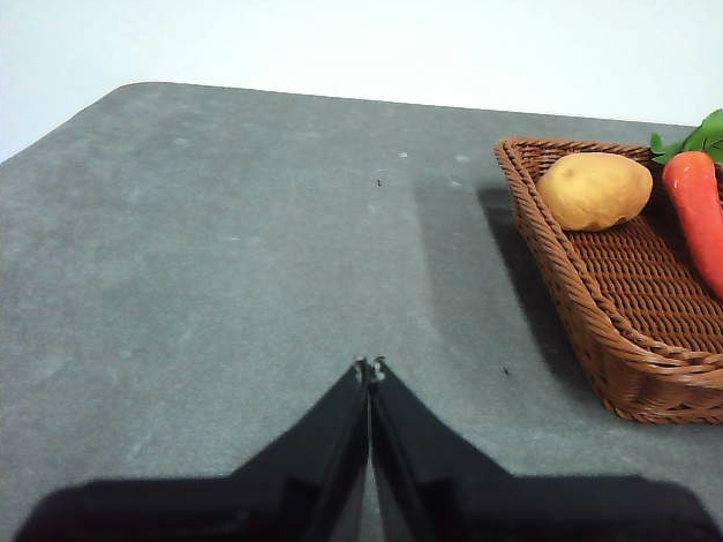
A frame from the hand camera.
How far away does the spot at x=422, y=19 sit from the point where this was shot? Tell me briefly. The scene depth at the spot at x=422, y=19 is 26.0 inches.
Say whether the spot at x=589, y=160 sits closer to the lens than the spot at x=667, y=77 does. yes
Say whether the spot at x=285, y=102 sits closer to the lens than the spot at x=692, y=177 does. no
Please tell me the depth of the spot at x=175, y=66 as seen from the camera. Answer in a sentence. The picture puts the spot at x=175, y=66 at a depth of 27.3 inches.
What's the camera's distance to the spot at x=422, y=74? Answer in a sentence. Relative to the camera, the spot at x=422, y=74 sits at a depth of 27.5 inches.
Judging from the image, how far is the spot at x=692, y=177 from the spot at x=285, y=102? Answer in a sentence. The distance separating the spot at x=692, y=177 and the spot at x=285, y=102 is roughly 18.7 inches.
